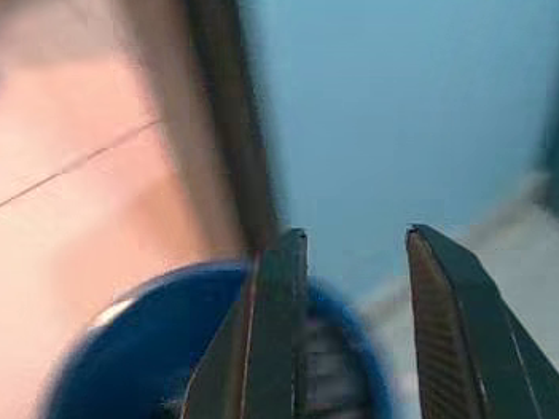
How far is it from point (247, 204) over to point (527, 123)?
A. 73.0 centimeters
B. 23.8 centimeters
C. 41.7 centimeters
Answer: C. 41.7 centimeters
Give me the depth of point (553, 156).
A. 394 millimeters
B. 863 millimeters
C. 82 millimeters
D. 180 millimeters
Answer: B. 863 millimeters
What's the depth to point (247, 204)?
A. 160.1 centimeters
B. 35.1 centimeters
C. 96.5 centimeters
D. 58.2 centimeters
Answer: D. 58.2 centimeters
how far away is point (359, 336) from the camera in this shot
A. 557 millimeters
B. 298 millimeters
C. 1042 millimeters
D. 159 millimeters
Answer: A. 557 millimeters
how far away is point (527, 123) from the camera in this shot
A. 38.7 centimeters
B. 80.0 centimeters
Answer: B. 80.0 centimeters
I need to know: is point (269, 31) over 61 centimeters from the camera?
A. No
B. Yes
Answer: A. No
